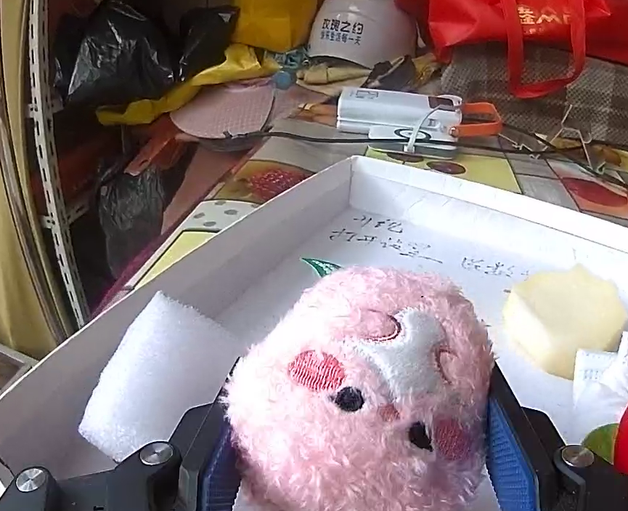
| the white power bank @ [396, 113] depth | 19 inches |
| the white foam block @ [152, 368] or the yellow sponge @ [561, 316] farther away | the yellow sponge |
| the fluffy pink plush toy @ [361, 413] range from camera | 3 inches |
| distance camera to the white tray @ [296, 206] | 11 inches |
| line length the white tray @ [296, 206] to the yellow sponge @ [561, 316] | 7 inches |
